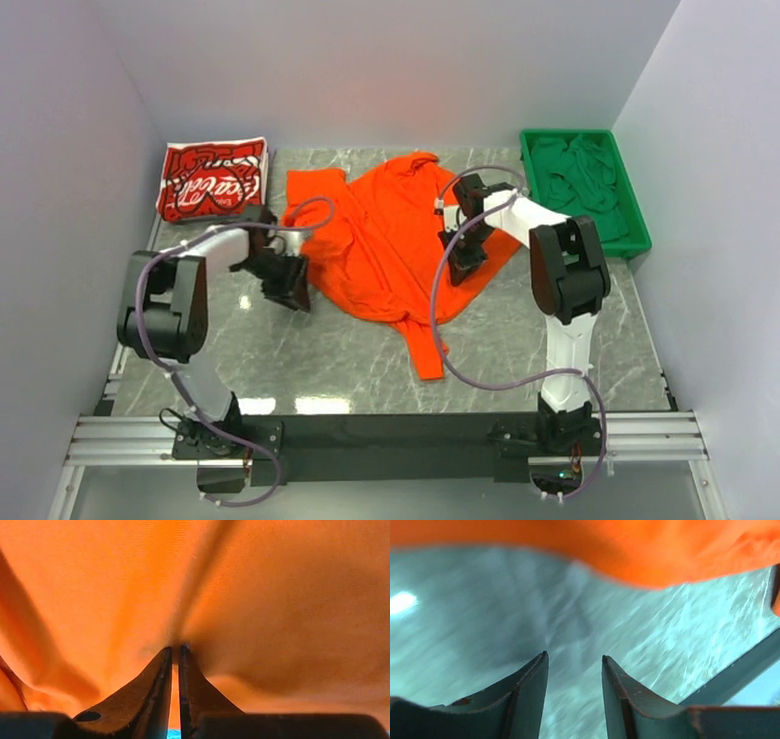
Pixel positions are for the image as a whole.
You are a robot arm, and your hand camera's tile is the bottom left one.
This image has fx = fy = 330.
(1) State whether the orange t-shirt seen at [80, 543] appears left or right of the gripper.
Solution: I'm going with left.
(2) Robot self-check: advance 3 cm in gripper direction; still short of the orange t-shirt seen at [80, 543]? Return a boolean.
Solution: False
